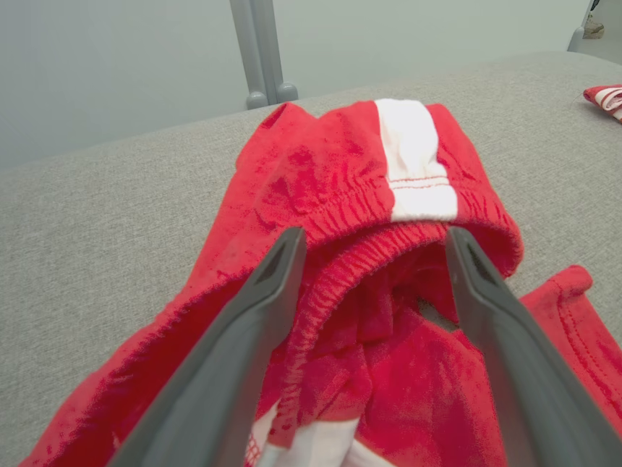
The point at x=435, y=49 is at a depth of 74.9 centimeters.
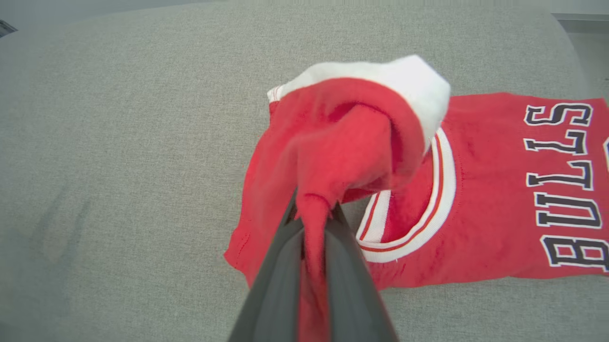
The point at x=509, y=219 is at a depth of 18.2 centimeters.
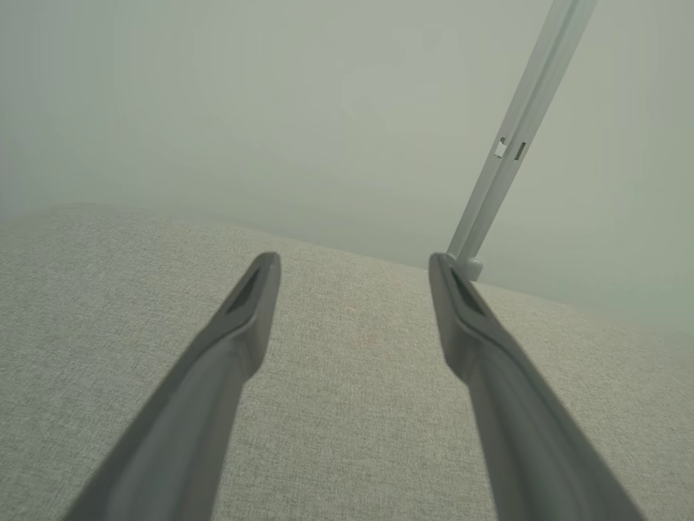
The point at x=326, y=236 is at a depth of 75.8 centimeters.
